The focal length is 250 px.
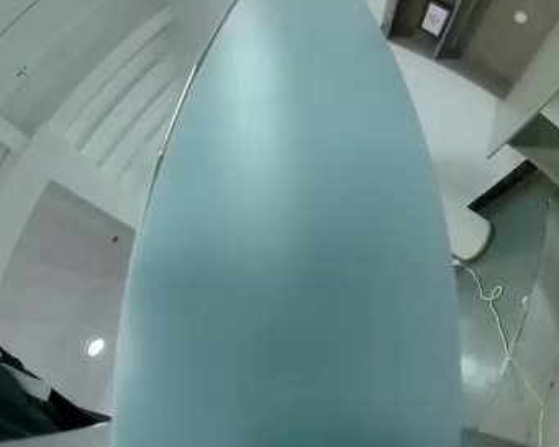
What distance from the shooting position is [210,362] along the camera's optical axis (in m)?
0.052

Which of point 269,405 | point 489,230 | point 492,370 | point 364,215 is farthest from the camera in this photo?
point 489,230

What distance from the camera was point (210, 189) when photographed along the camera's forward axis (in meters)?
0.075

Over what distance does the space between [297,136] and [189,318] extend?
0.213 ft

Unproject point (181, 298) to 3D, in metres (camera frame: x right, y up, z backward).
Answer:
(-0.026, -0.019, -0.060)

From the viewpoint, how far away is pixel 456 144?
52.63 inches

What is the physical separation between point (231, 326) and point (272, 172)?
46 millimetres

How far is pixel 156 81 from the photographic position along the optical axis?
1.987 m

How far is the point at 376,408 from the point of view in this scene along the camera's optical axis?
0.152 ft

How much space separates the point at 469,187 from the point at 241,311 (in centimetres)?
196.0

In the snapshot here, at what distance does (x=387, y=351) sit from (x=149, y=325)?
63 millimetres

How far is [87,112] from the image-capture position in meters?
1.549

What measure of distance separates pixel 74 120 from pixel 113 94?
36.4 cm

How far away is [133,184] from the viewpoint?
2191 mm

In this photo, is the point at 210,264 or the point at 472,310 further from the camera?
the point at 472,310

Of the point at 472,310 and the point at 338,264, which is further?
the point at 472,310

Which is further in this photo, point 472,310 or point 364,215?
point 472,310

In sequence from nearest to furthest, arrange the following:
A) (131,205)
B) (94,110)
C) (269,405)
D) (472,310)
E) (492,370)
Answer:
(269,405)
(492,370)
(472,310)
(94,110)
(131,205)

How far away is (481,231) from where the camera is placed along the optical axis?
1.279 m

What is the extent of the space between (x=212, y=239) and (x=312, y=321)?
0.035 meters

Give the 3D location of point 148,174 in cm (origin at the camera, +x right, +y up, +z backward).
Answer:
(-126.3, 52.3, -232.0)

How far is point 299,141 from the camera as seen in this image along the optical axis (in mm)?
82

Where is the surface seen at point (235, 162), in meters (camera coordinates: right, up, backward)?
(-0.014, 0.019, -0.079)
